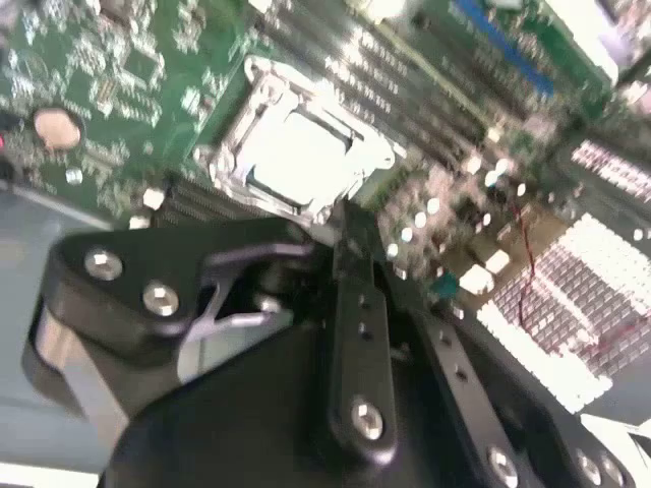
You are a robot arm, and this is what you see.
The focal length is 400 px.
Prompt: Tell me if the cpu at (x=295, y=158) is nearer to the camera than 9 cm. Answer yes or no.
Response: No

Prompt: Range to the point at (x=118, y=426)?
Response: 6.3 cm

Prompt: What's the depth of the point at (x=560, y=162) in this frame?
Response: 24.7 cm

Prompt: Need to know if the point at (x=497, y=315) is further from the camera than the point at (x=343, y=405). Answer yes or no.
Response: Yes

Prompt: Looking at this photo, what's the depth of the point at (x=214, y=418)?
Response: 6.1 cm

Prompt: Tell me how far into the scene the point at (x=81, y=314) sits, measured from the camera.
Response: 6.8 cm

